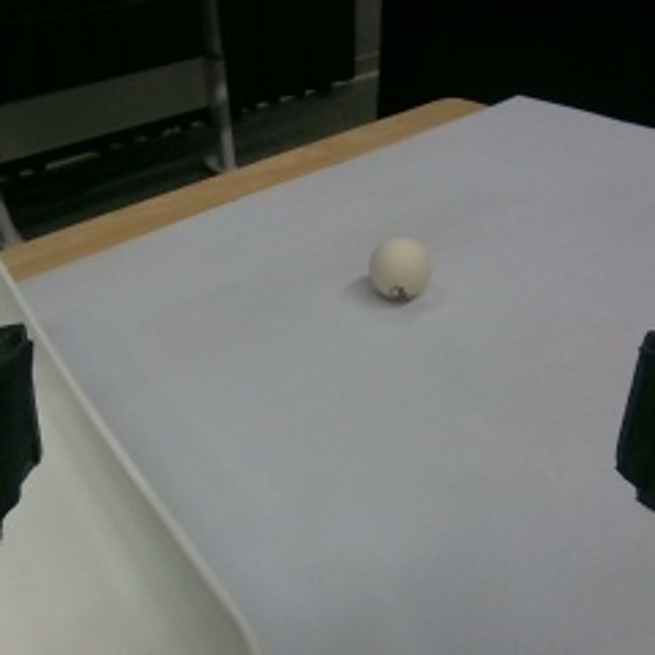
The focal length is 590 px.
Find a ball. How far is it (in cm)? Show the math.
Pixel: (399, 263)
Edge pixels: (399, 238), (399, 301)
Size in pixels = 301 − 238 = 63 px
Real size ≈ 4.0 cm
Distance from the camera = focal length × real size ÷ size in pixels = 590 × 4.0 ÷ 63 = 37.5 cm
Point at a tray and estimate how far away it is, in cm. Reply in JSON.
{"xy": [96, 582], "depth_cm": 24.9}
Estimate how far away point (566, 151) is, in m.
0.565
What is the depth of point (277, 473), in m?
0.289
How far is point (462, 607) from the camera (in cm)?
23.3
